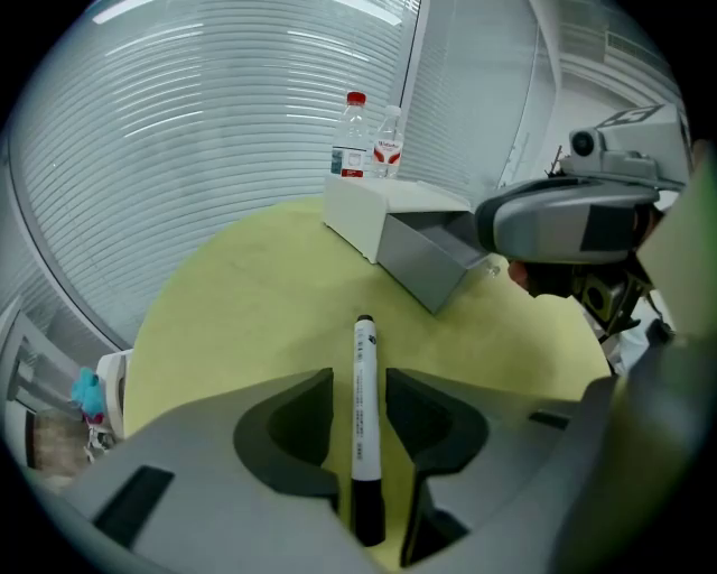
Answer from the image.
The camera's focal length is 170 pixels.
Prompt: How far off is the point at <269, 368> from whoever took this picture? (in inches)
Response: The depth is 4.6 in.

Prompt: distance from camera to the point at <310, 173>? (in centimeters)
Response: Roughly 41.7 cm from the viewpoint.

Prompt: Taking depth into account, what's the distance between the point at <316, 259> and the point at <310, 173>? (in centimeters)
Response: That's roughly 35.4 cm.

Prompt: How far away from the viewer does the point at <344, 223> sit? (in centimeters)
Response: It's roughly 24.5 cm from the lens.

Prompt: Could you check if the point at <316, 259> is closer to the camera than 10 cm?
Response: No

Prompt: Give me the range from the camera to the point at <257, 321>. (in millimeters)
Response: Depth: 145 mm.

